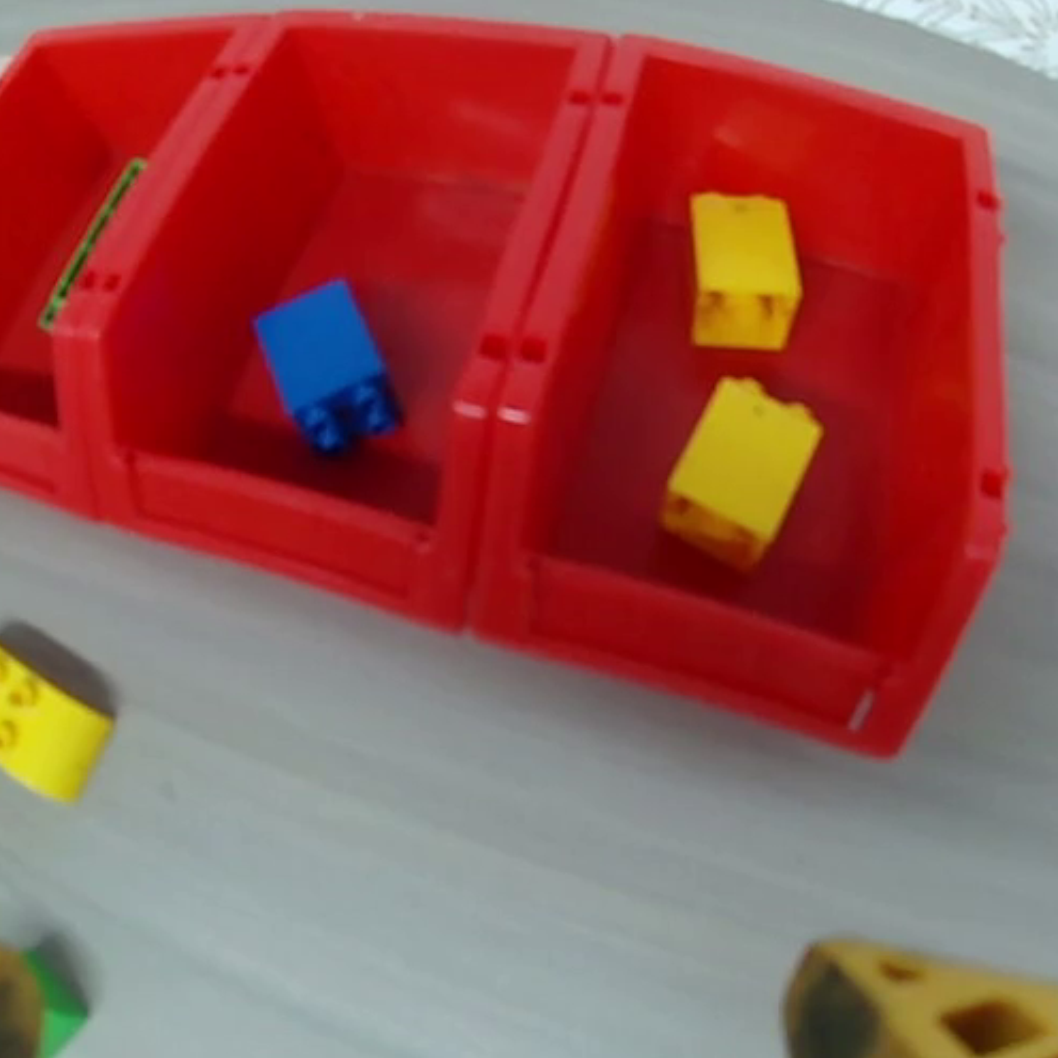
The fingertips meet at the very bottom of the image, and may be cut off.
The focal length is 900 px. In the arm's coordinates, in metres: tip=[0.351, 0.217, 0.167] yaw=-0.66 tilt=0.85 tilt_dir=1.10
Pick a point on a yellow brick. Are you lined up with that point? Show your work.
Yellow brick: at (745, 250)
Where the gripper would land if lowered vertically: (547, 930)
Offset right in the image ~ 0.075 m
Offset up in the image ~ 0.190 m
Image right, in the arm's axes = (cos(yaw), sin(yaw)) = (cos(-0.66), sin(-0.66)) = (0.790, -0.613)
Image up, in the arm's axes = (-sin(yaw), cos(yaw)) = (0.613, 0.790)
Move = offset right * image right + offset up * image up = 0.075 * (0.790, -0.613) + 0.190 * (0.613, 0.790) = (0.176, 0.104) m
Goal = tip + move = (0.351, 0.217) + (0.176, 0.104) = (0.527, 0.321) m
Length of the move = sqrt(0.176**2 + 0.104**2) = 0.204 m
Lined up (within 0.02 m)? 0.204 >= 0.02, so no
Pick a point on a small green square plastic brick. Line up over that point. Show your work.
Small green square plastic brick: at (65, 1016)
Where the gripper would land if lowered vertically: (547, 930)
Offset right in the image ~ -0.148 m
Offset up in the image ~ -0.036 m
Image right, in the arm's axes = (cos(yaw), sin(yaw)) = (cos(-0.66), sin(-0.66)) = (0.790, -0.613)
Image up, in the arm's axes = (-sin(yaw), cos(yaw)) = (0.613, 0.790)
Move = offset right * image right + offset up * image up = -0.148 * (0.790, -0.613) + (-0.036) * (0.613, 0.790) = (-0.139, 0.062) m
Goal = tip + move = (0.351, 0.217) + (-0.139, 0.062) = (0.212, 0.279) m
Length of the move = sqrt((-0.139)**2 + 0.062**2) = 0.152 m
Lined up before moving (within 0.02 m)? 0.152 >= 0.02, so no
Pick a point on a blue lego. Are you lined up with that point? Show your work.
Blue lego: at (318, 348)
Where the gripper would land if lowered vertically: (547, 930)
Offset right in the image ~ -0.057 m
Offset up in the image ~ 0.167 m
Image right, in the arm's axes = (cos(yaw), sin(yaw)) = (cos(-0.66), sin(-0.66)) = (0.790, -0.613)
Image up, in the arm's axes = (-sin(yaw), cos(yaw)) = (0.613, 0.790)
Move = offset right * image right + offset up * image up = -0.057 * (0.790, -0.613) + 0.167 * (0.613, 0.790) = (0.057, 0.167) m
Goal = tip + move = (0.351, 0.217) + (0.057, 0.167) = (0.408, 0.384) m
Length of the move = sqrt(0.057**2 + 0.167**2) = 0.176 m
Lined up (within 0.02 m)? 0.176 >= 0.02, so no
